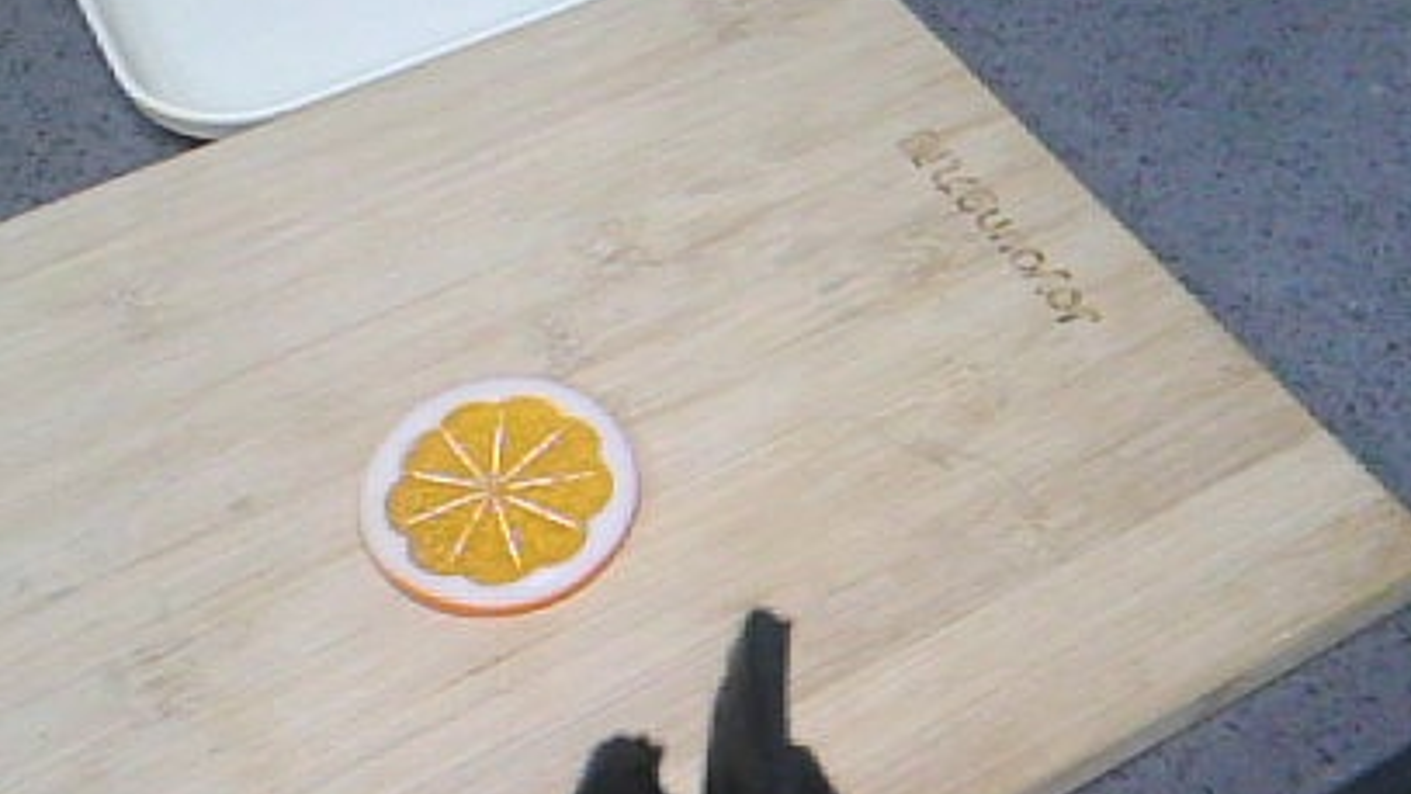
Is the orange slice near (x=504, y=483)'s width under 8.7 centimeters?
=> yes
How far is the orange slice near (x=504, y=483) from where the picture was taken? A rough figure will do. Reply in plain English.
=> The orange slice near (x=504, y=483) sits 35 centimeters from the camera.
